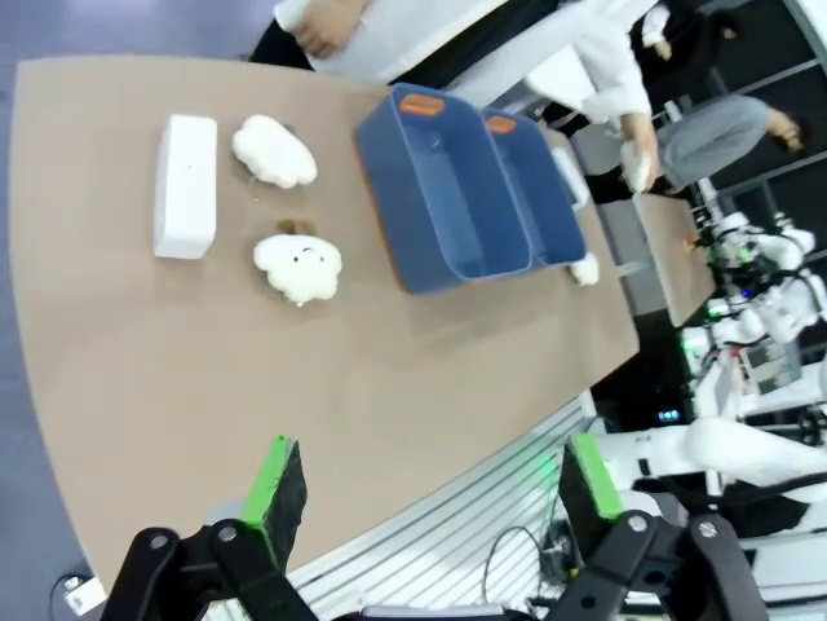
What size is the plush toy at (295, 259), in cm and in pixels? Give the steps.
Actual size ≈ 9.2 cm
Edge pixels: (272, 237), (334, 296)
Size in the image = sqrt((334 - 272)^2 + (296 - 237)^2) = 86 px
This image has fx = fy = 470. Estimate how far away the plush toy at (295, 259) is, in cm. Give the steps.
Depth = focal length * actual size / size in the image = 470 * 9.2 / 86 = 50.3 cm
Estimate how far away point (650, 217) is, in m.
1.941
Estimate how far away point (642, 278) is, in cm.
200.6
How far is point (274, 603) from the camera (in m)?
0.072
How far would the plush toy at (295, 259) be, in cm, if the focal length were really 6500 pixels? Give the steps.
Depth = focal length * actual size / size in the image = 6500 * 9.2 / 86 = 695.3 cm
